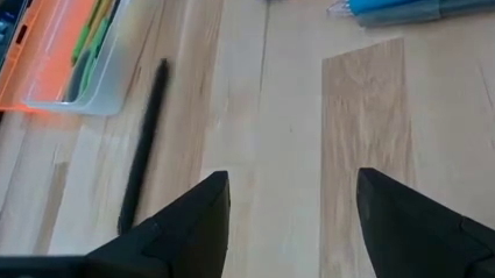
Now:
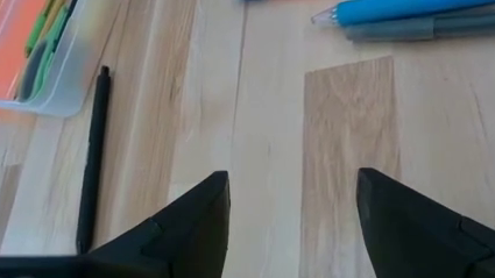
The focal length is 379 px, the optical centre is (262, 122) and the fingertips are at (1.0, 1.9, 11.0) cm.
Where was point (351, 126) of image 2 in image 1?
[365, 104]
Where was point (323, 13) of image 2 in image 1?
[337, 3]
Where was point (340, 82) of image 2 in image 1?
[355, 65]
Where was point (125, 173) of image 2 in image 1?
[161, 165]
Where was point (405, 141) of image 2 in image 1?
[416, 113]
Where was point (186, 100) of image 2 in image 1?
[215, 92]
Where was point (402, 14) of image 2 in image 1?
out of view
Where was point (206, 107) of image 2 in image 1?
[233, 98]
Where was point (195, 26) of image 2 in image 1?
[222, 25]
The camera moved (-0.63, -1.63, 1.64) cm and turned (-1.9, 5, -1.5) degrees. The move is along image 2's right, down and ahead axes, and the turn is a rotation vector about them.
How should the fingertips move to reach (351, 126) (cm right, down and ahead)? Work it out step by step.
Same point in image 1: (365, 104)
Lens distortion: small
Corrected for the turn = (365, 104) rotated by (1.9, -5, 1.5) degrees = (331, 94)
Shift in y = 94 − 126 = -32 px
Pixels from centre = 94 − 122 = -28 px
Depth = (focal length × move down − pixels from centre × move ahead) / shift = (379 × (-1.63) − (-28) × 1.64) / (-32) = (-617.77 − (-45.92)) / (-32) = -571.85 / (-32) = 17.9 cm
Right of the camera = (x − centre x) × depth / focal length = (351 − 262) × 17.9 / 379 = 4.2 cm
Down from the camera = (y − centre y) × depth / focal length = (126 − 122) × 17.9 / 379 = 0.2 cm
Offset = (right, down, depth) − fingertips = (4.2, 0.2, 17.9) − (1.0, 1.9, 11.0) = (3.2, -1.7, 6.9) cm
Would the fingertips close on that exact spot? no
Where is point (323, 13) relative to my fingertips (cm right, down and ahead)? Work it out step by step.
Same point in image 1: (337, 3)
Lens distortion: small
Corrected for the turn = (337, 3) rotated by (1.9, -5, 1.5) degrees = (307, -8)
Shift in y = -8 − 13 = -21 px
Pixels from centre = -8 − 122 = -130 px
Depth = (focal length × move down − pixels from centre × move ahead) / shift = (379 × (-1.63) − (-130) × 1.64) / (-21) = (-617.77 − (-213.2)) / (-21) = -404.57 / (-21) = 19.3 cm
Right of the camera = (x − centre x) × depth / focal length = (323 − 262) × 19.3 / 379 = 3.1 cm
Down from the camera = (y − centre y) × depth / focal length = (13 − 122) × 19.3 / 379 = -5.6 cm
Offset = (right, down, depth) − fingertips = (3.1, -5.6, 19.3) − (1.0, 1.9, 11.0) = (2.1, -7.5, 8.3) cm
Would the fingertips close on that exact spot? no
